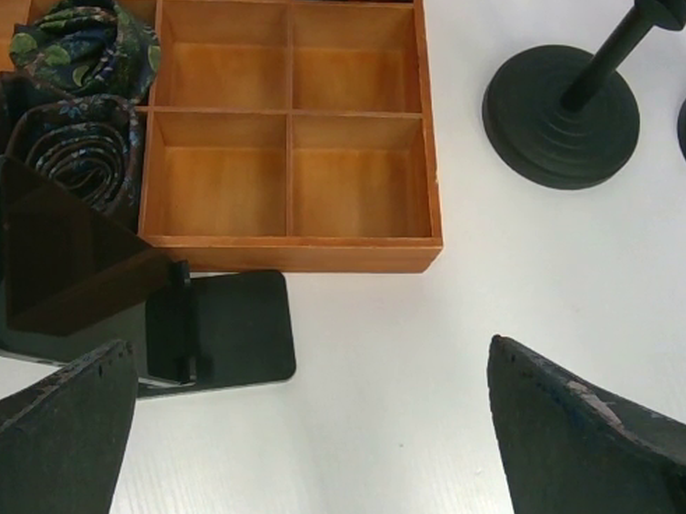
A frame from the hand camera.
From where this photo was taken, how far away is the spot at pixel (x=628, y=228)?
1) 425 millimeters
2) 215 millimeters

1

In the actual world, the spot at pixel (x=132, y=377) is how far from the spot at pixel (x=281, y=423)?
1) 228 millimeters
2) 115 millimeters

1

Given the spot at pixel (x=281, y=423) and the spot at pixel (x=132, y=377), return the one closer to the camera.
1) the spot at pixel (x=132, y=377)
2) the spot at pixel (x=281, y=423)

1

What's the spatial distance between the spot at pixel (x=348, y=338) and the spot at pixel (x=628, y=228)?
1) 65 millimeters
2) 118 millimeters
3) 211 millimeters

3

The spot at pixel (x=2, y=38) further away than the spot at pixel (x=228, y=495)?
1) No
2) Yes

2

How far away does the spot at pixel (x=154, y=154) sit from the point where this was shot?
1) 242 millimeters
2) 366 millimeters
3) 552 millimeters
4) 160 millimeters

2

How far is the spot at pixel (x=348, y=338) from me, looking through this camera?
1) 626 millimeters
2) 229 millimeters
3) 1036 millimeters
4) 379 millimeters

4

